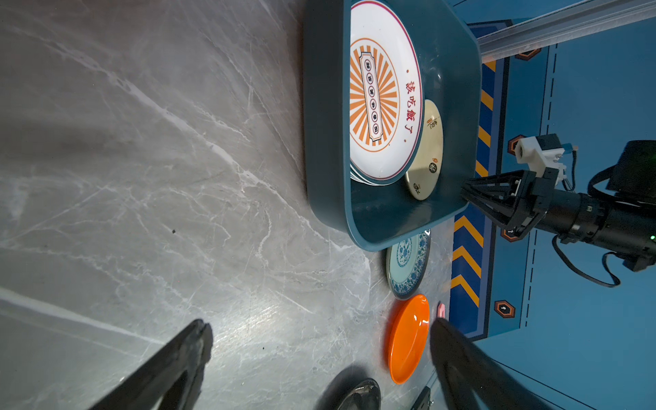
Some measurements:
The sideways direction that takes the gripper away from the orange plate near column 408, row 335 is left.
The correct sideways move for the gripper to avoid the cream plate near column 422, row 175 is to the left.
In image terms, the vertical direction the cream plate near column 422, row 175 must move to reach the orange plate near column 408, row 335 is down.
